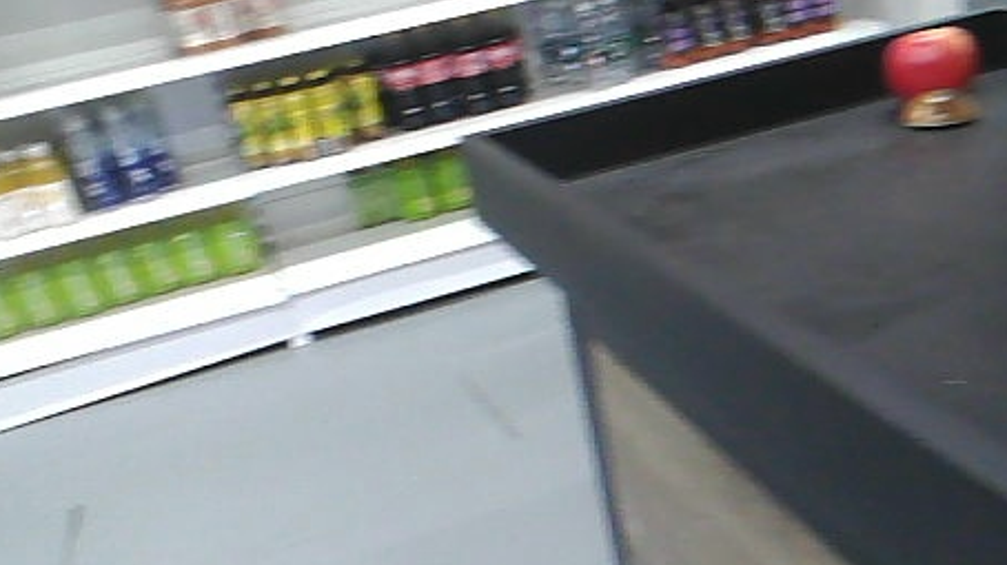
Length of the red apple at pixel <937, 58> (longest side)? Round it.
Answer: 0.1 m
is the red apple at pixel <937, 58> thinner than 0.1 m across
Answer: yes
